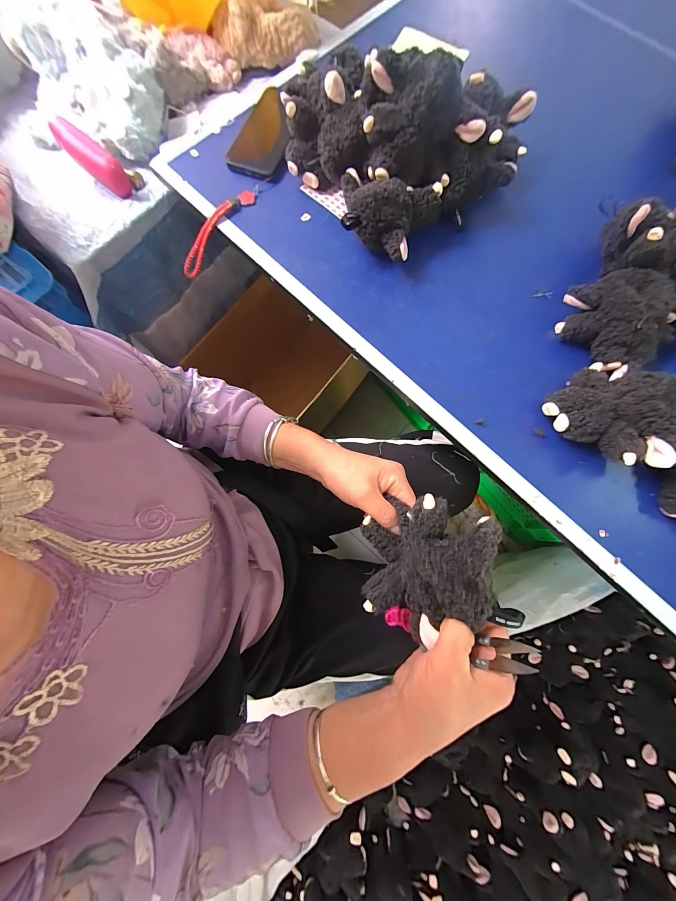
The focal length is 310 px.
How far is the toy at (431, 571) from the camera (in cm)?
28.7
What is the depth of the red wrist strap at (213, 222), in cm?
44.4
